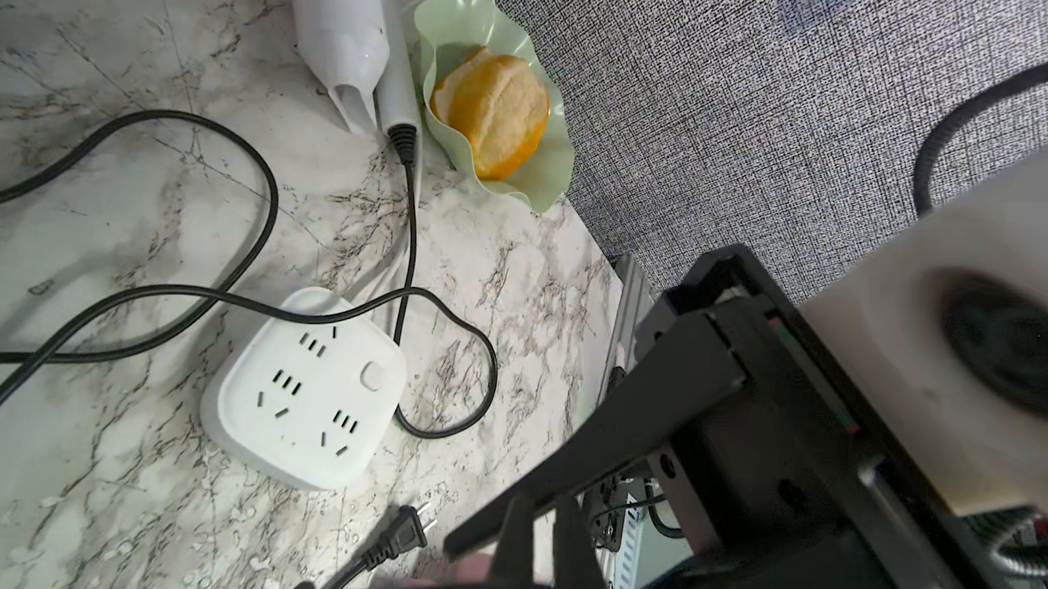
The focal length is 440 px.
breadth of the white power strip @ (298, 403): 9.6 cm.
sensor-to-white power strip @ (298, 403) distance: 24.9 cm.
